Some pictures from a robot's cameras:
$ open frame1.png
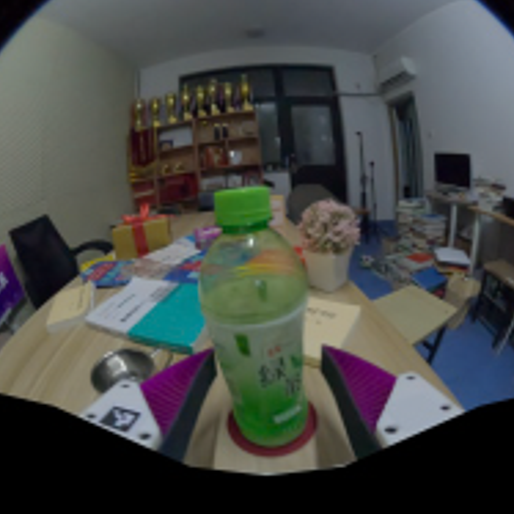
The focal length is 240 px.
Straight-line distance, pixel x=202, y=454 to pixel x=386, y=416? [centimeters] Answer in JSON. {"value_cm": 18.7}
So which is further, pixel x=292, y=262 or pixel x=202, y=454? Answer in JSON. {"value": "pixel x=202, y=454"}
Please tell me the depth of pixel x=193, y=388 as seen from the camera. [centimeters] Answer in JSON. {"value_cm": 10.2}
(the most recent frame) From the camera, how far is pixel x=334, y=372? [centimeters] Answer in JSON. {"value_cm": 11.5}
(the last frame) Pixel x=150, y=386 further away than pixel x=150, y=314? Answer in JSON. {"value": false}
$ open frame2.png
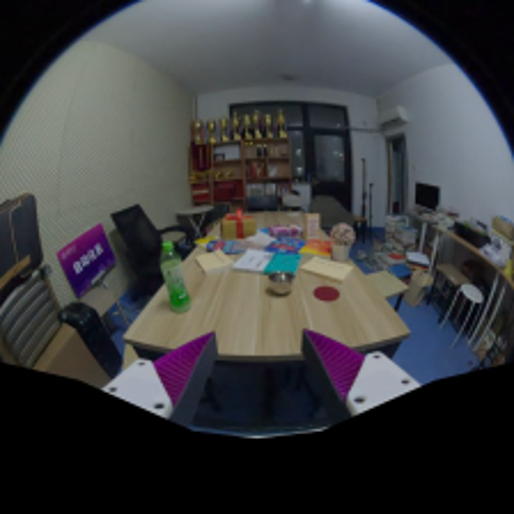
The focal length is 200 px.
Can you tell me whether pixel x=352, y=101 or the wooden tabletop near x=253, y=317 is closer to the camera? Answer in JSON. {"value": "wooden tabletop near x=253, y=317"}
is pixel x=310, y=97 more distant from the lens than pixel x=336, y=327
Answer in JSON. {"value": true}
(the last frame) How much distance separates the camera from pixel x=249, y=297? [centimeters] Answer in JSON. {"value_cm": 66.3}
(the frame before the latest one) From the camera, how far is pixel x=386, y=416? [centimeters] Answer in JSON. {"value_cm": 6.4}
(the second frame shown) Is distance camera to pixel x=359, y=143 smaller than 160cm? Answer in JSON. {"value": false}
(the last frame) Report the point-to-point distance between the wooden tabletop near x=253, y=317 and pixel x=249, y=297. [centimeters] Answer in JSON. {"value_cm": 11.1}
